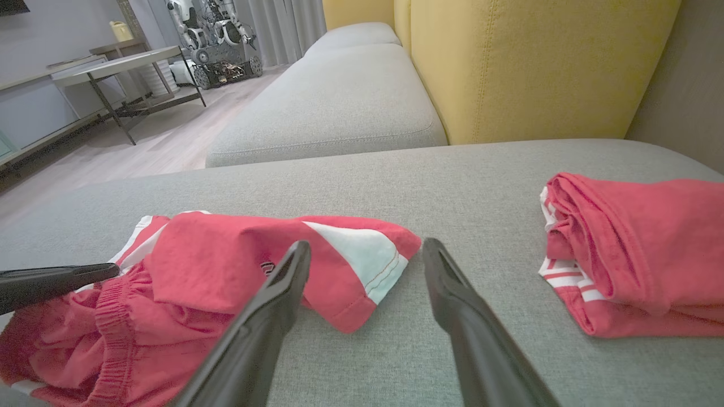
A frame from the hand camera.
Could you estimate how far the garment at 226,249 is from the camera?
about 166 millimetres
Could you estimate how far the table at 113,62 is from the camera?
about 1712 millimetres
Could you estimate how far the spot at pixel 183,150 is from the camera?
about 1591 millimetres
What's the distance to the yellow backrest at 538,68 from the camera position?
about 425 millimetres
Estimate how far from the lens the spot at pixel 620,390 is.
about 155 millimetres
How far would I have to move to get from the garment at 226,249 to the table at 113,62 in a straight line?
about 2419 millimetres
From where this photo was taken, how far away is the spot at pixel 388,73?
about 852 millimetres
